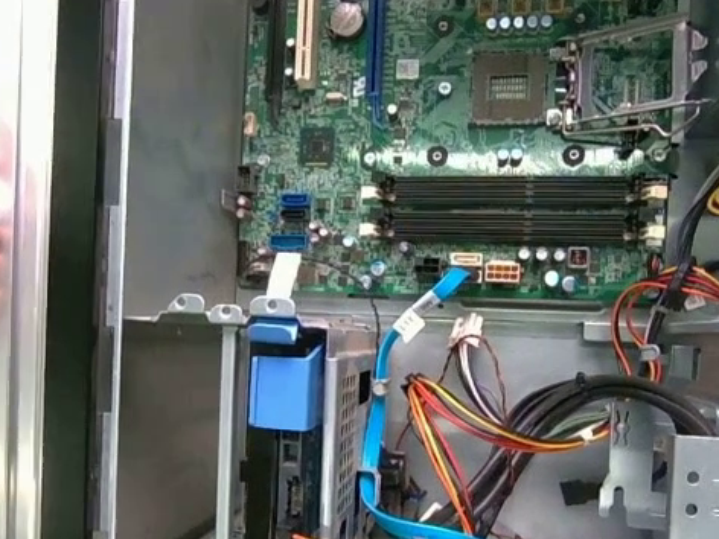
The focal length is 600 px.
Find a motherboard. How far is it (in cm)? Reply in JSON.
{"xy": [480, 119], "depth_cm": 33.9}
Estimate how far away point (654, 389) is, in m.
0.263
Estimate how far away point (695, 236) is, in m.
0.326
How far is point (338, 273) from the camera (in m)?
0.358
